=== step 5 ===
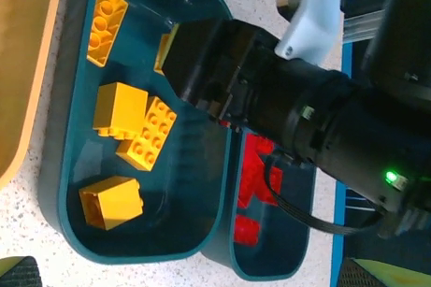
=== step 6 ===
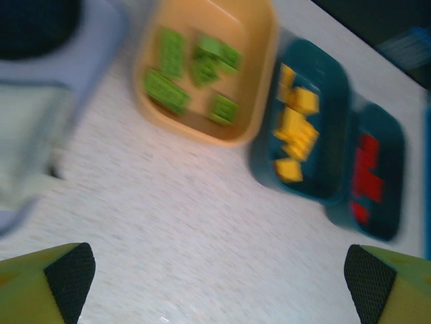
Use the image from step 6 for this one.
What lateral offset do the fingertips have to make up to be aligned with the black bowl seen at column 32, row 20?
Best guess: 20.1cm to the left.

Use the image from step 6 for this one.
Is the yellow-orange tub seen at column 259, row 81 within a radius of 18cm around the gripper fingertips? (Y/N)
N.

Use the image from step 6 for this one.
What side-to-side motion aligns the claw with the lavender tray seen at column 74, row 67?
Roughly 16.8cm to the left for the lavender tray seen at column 74, row 67.

